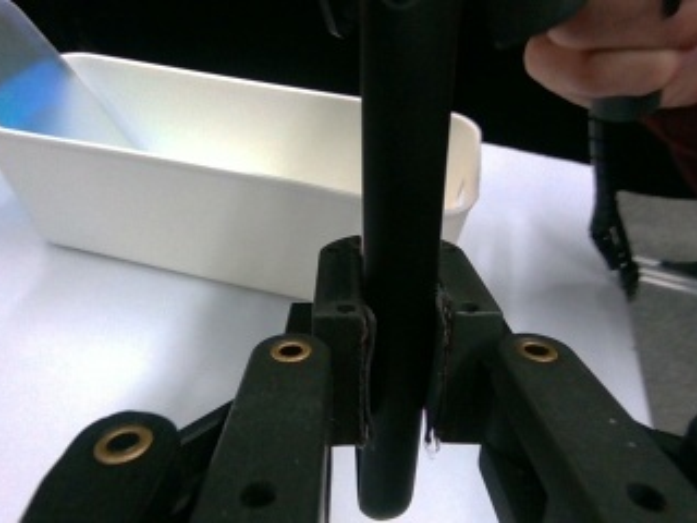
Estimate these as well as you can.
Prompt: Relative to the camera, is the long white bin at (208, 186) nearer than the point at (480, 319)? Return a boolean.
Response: False

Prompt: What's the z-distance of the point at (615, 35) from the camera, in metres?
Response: 0.168 metres

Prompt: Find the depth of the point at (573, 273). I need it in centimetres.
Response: 33.7 centimetres

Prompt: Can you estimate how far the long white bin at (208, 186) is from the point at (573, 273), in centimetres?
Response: 25.6 centimetres

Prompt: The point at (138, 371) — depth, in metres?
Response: 0.256 metres

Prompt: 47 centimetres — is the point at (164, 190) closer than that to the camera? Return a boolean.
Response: True

